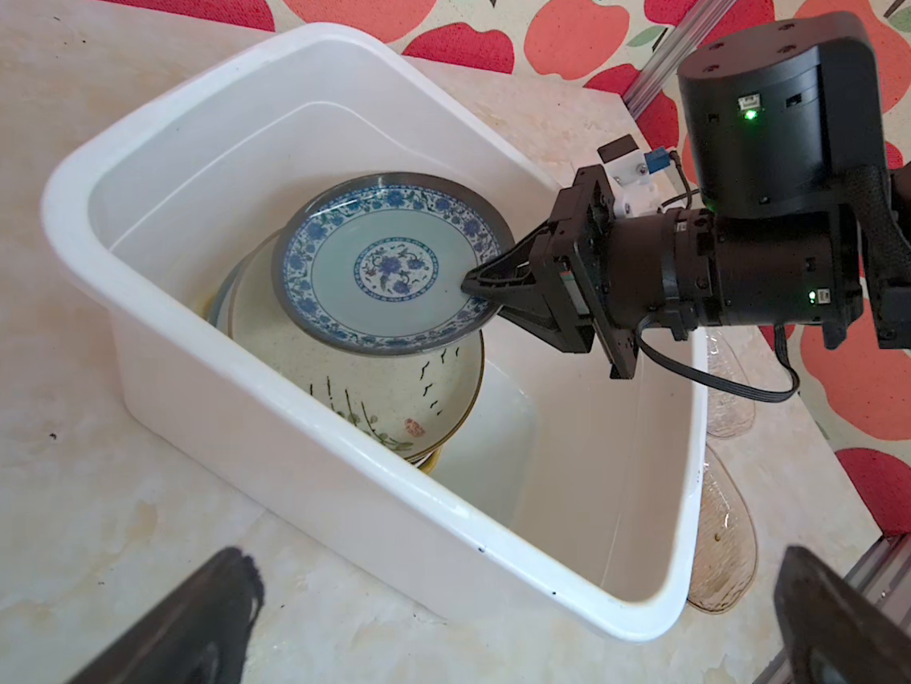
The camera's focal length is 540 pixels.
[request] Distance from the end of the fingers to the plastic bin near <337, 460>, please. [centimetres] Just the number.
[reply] 14.3
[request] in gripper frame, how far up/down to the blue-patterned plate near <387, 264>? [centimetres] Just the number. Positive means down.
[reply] 7.3
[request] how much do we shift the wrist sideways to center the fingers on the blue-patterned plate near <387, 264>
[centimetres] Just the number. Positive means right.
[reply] -7.9
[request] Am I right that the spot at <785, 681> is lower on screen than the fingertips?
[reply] yes
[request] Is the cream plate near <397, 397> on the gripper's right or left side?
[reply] left
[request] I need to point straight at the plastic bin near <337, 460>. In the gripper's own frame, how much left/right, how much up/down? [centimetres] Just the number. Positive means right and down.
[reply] [-6.9, 7.6]
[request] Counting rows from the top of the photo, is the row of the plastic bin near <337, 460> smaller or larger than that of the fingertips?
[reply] smaller
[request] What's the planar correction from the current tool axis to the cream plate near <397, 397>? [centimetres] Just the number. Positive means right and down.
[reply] [-7.8, 16.1]
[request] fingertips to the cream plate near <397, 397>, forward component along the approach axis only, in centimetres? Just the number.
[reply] 23.9
